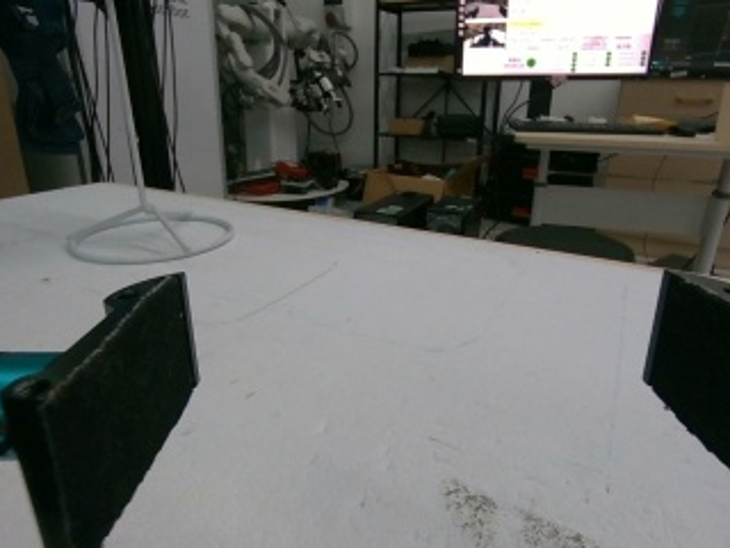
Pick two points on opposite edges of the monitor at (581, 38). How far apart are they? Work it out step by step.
Physical span ≈ 58.4 cm
Edges: (457, 38), (651, 38)
Span in pixels = 651 − 457 = 194 px
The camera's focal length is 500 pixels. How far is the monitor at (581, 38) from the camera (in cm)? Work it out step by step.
Distance = focal length × physical span ÷ span in pixels = 500 × 58.4 ÷ 194 = 150.5 cm
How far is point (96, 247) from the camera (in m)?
0.422
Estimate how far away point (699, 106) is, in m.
2.045
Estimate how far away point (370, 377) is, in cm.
24.1
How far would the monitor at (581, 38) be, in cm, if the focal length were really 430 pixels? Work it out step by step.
Distance = focal length × physical span ÷ span in pixels = 430 × 58.4 ÷ 194 = 129.4 cm
